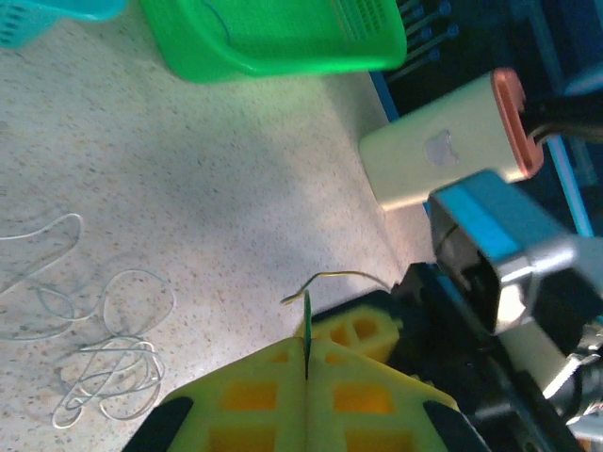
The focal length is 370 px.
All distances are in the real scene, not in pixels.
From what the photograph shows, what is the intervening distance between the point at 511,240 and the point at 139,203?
11.26 inches

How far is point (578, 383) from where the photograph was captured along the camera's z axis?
157mm

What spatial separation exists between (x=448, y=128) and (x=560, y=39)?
0.230m

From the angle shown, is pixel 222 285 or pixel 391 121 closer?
pixel 222 285

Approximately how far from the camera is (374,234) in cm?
53.8

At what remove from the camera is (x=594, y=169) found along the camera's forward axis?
536 mm

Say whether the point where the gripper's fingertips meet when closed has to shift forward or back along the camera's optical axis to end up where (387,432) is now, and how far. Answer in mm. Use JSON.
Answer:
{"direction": "back", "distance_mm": 35}

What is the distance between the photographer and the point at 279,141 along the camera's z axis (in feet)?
1.446

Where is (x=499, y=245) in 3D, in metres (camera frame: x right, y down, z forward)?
(0.058, 0.006, 0.106)

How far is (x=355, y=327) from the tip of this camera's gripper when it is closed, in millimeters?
68

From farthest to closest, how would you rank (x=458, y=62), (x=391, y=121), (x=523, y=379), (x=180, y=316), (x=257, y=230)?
(x=391, y=121), (x=458, y=62), (x=257, y=230), (x=180, y=316), (x=523, y=379)

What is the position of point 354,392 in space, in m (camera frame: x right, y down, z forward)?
(0.010, 0.032, 0.071)

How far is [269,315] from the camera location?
0.379m

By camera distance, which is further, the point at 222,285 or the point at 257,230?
the point at 257,230

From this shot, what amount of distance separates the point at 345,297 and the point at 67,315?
1.000 feet

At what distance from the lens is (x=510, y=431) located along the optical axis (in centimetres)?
13.3

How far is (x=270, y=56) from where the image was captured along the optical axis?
453 mm

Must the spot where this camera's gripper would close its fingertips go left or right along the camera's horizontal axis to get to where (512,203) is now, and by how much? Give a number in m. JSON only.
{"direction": "right", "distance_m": 0.064}

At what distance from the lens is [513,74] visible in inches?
18.40

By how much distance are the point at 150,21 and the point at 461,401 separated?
381 mm

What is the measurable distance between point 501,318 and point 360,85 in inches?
21.30

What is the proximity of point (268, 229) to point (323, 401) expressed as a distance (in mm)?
343

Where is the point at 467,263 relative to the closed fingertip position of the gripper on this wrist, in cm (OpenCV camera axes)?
(5.6, -2.1, 3.4)

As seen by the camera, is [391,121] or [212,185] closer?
[212,185]

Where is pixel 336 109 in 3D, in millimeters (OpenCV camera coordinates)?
(52, -169, 536)

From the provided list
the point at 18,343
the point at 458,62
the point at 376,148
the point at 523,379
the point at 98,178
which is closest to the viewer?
the point at 523,379

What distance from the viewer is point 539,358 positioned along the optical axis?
0.142 m
